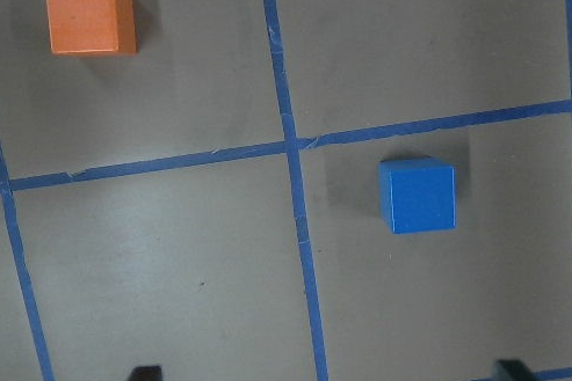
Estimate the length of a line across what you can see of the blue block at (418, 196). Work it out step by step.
Physical size: about 5.8 cm
Edges: (415, 158), (421, 230)
Size in pixels = sqrt((421 - 415)^2 + (230 - 158)^2) = 72 px
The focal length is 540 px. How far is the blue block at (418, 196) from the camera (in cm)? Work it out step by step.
Depth = focal length * physical size / size in pixels = 540 * 5.8 / 72 = 43.5 cm
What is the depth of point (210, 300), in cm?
47.5
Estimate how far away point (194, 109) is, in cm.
44.6
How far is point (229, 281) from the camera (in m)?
0.472
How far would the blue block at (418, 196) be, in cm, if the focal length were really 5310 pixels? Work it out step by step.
Depth = focal length * physical size / size in pixels = 5310 * 5.8 / 72 = 427.8 cm
